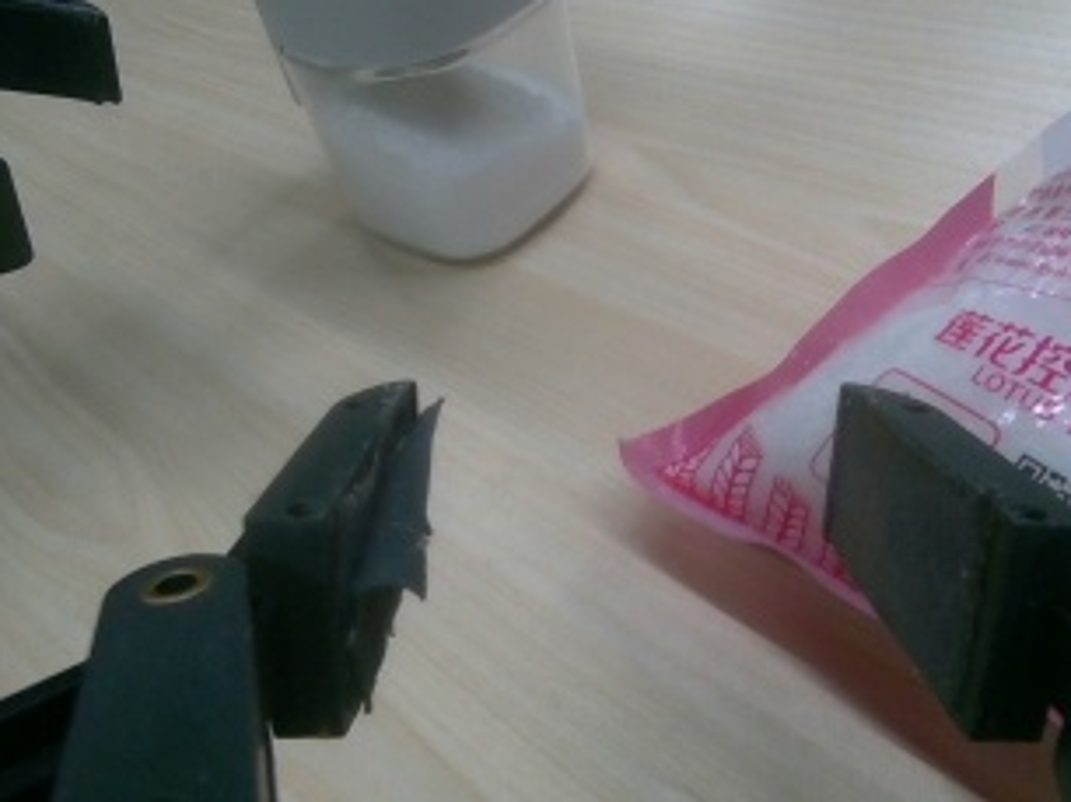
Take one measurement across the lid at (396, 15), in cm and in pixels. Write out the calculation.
Actual size: about 6.8 cm
Endpoints: (264, 15), (516, 15)
Apparent size = 516 - 264 = 252 px
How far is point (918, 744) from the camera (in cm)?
13.4
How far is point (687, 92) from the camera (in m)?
0.29
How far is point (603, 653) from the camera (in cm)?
15.4
